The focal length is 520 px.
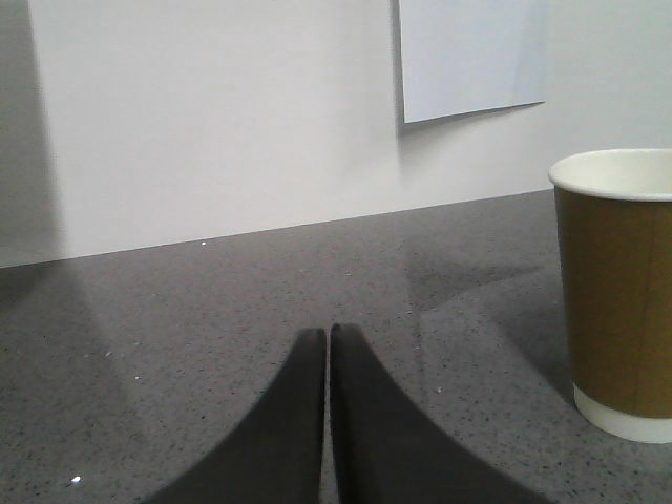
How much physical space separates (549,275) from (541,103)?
0.282 metres

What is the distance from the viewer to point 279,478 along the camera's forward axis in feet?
0.205

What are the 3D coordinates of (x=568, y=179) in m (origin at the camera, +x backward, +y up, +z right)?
(-0.275, 0.026, 0.129)

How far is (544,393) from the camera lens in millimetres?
302

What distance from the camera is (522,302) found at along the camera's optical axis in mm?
406

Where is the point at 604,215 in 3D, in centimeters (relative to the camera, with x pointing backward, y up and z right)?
(-22.9, 0.5, 12.3)

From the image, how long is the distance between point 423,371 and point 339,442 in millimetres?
256

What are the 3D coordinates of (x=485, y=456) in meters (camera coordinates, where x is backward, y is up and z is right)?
(-0.261, -0.115, 0.081)

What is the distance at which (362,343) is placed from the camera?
0.103 metres

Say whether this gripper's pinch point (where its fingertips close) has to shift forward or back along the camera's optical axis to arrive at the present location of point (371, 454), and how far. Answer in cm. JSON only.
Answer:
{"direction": "back", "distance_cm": 5.2}

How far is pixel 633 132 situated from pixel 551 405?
1.654 ft

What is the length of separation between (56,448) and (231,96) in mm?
430

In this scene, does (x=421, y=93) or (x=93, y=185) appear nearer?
(x=421, y=93)

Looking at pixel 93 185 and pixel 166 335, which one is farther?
pixel 93 185

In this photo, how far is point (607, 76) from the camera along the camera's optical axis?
25.01 inches

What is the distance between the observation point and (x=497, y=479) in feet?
0.205

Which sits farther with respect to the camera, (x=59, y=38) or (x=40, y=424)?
(x=59, y=38)

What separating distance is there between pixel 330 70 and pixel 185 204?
0.804 feet

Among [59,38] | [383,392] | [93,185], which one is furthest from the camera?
[93,185]

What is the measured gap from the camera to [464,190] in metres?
0.671

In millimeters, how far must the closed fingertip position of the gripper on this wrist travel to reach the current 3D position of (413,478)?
59

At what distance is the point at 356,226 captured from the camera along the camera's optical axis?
2.098ft

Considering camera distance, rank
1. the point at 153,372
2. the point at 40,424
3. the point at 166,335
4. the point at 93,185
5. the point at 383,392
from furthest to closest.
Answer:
the point at 93,185
the point at 166,335
the point at 153,372
the point at 40,424
the point at 383,392

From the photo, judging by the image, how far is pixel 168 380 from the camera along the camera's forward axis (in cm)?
36.0

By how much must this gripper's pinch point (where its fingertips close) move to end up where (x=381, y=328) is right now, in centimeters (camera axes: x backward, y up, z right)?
(-27.6, -4.7, 4.3)

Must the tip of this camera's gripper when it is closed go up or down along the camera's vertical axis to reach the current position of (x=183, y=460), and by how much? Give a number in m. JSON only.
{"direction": "down", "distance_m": 0.097}

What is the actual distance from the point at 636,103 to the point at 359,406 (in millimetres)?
708
